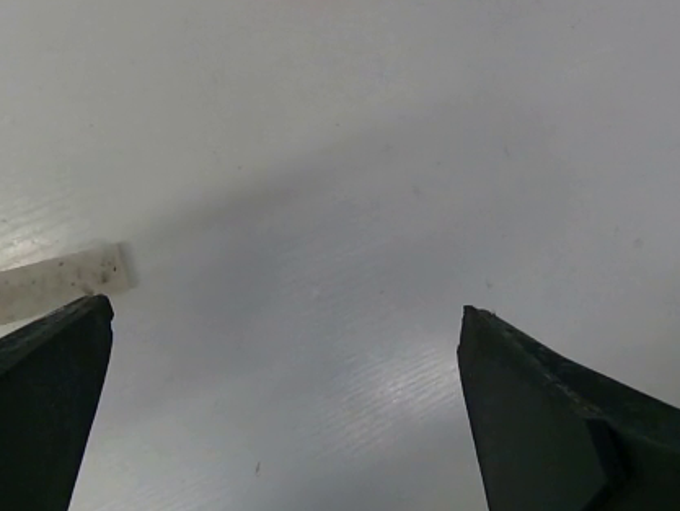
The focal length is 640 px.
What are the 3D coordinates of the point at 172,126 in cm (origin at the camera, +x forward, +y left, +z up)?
(27.4, 7.3, 5.6)

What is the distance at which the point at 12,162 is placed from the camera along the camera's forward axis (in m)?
0.25

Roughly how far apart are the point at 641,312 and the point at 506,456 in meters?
0.29

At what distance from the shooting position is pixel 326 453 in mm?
299

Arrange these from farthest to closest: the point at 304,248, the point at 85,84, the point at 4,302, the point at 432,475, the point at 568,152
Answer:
the point at 568,152, the point at 432,475, the point at 304,248, the point at 85,84, the point at 4,302

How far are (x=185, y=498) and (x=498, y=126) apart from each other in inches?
9.23

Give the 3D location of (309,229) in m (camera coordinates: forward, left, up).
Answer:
(0.297, 0.015, 0.012)

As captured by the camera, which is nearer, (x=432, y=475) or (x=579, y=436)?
(x=579, y=436)

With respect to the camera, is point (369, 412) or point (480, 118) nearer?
point (369, 412)

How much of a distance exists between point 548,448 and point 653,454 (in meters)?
0.03

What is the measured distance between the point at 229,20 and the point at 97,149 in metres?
0.08

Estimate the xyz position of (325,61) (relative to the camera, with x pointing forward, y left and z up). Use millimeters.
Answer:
(300, 7, 91)

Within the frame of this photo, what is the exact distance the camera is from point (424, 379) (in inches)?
12.49

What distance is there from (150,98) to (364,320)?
5.50 inches

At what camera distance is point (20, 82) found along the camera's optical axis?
0.827 feet

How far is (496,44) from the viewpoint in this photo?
0.33m

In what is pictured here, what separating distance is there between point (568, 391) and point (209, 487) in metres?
0.22

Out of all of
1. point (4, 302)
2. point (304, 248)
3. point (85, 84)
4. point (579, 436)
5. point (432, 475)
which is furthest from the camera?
point (432, 475)

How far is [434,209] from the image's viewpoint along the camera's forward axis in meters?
0.32

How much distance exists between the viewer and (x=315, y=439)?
29.7cm

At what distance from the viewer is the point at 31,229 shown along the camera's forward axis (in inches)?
9.99

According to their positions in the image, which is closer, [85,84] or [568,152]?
[85,84]

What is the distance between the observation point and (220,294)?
0.28 m
